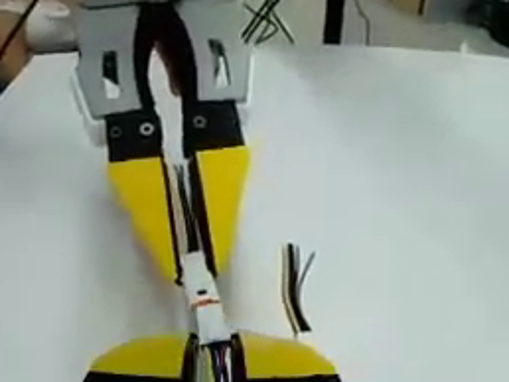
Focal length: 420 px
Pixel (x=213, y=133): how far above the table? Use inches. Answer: 3.5 in
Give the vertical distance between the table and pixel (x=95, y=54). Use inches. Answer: 4.5 in
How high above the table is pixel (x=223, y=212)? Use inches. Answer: 2.8 in
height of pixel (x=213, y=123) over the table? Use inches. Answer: 3.6 in
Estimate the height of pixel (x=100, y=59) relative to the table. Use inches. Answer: 4.4 in
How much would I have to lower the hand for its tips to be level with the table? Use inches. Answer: 2.2 in
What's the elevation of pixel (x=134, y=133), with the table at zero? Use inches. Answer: 3.6 in
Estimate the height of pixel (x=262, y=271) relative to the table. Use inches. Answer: 0.0 in
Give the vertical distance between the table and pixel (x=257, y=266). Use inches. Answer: 0.0 in
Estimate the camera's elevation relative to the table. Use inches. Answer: 6.7 in
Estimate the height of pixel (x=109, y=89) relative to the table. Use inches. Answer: 4.0 in
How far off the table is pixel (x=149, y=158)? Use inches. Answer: 3.4 in
